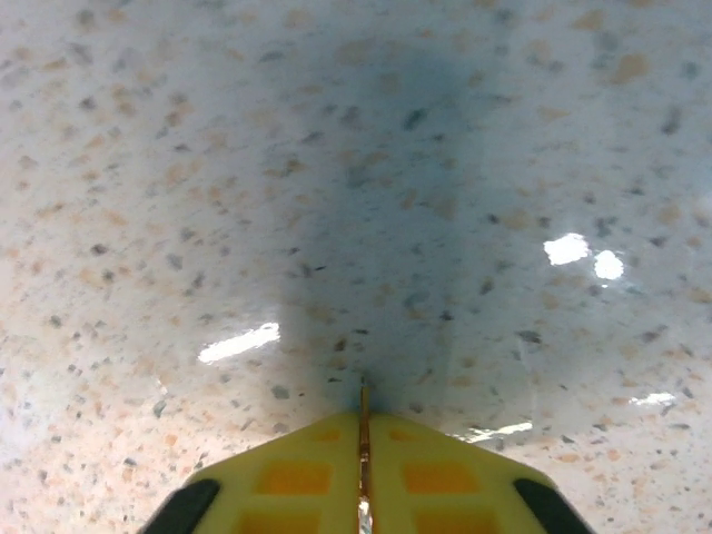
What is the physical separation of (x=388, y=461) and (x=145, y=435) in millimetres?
63

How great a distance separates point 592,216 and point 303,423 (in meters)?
0.07

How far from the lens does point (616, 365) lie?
0.264 ft

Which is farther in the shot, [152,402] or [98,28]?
[152,402]

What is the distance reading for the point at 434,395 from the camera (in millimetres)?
87

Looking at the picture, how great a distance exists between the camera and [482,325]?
79mm

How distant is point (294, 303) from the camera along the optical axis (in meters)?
0.08

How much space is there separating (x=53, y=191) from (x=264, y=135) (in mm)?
39

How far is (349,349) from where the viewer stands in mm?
84

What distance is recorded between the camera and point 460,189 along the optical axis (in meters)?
0.07

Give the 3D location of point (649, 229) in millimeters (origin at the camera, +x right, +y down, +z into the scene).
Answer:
(46, -7, 69)

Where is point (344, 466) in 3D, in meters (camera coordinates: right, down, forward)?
(-0.002, 0.030, 0.068)

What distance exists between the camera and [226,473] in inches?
2.58

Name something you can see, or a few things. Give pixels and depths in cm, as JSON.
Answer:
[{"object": "speckled worktop", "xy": [334, 167], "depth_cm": 6.9}, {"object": "key", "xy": [364, 395], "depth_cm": 8.8}]

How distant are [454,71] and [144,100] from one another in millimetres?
47

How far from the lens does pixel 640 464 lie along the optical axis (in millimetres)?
91

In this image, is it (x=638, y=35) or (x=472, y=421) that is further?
(x=472, y=421)
